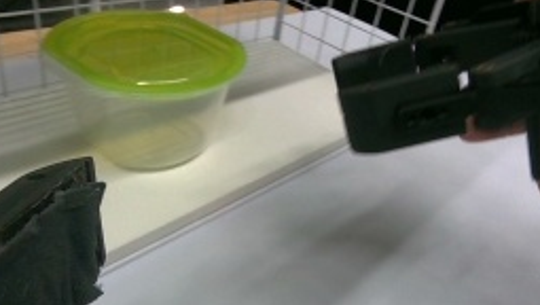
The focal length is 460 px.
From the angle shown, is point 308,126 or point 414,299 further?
point 308,126

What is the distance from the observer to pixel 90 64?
9.08 inches

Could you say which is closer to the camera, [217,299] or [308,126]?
[217,299]

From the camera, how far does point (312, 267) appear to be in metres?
0.25

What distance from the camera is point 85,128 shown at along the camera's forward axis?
0.26 meters

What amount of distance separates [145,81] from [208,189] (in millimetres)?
72

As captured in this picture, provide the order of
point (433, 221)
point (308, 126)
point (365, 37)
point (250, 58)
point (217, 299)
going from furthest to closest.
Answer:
point (365, 37) → point (250, 58) → point (308, 126) → point (433, 221) → point (217, 299)

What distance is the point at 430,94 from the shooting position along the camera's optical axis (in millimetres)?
143

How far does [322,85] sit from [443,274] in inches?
7.71

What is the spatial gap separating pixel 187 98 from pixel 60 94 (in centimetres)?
13.1

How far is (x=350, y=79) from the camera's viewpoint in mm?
225

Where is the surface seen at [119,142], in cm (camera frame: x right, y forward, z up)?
(-8.1, 25.0, 0.5)

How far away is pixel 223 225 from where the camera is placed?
0.852 ft

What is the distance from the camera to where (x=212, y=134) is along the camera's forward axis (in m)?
0.29

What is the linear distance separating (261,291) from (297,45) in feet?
0.98

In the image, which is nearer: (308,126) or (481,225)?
(481,225)

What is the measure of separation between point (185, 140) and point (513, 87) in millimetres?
175

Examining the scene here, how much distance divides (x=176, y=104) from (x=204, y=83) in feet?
0.06

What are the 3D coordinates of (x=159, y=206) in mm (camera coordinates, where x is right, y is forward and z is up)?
(-58, 244, -29)

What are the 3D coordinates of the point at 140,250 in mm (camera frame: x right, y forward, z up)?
(-64, 230, -49)

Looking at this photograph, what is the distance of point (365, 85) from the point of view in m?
0.15

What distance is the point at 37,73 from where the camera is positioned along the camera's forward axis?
0.33m

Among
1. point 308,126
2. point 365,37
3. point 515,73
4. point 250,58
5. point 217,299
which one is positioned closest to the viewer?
point 515,73
